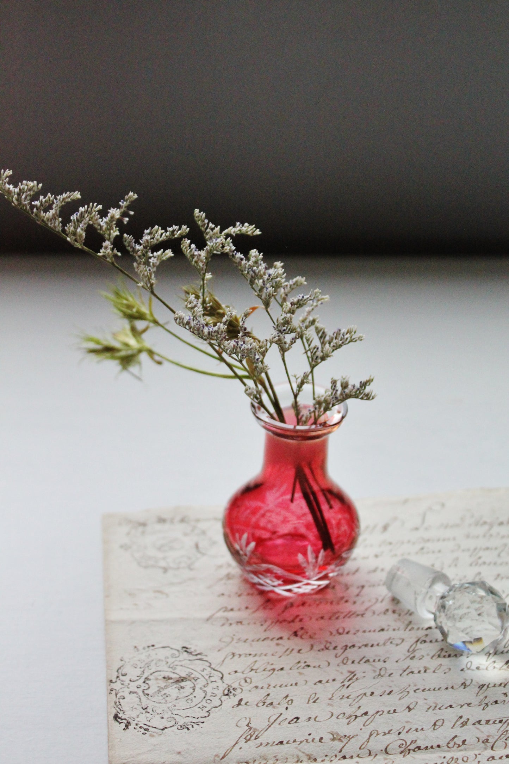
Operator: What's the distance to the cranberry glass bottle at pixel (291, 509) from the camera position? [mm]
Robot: 524
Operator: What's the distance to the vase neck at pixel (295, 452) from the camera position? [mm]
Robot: 518
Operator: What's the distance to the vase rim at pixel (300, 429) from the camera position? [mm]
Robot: 499
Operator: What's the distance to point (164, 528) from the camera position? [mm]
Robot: 587
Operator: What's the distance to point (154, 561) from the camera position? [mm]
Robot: 563
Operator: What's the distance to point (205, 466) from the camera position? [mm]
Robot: 657
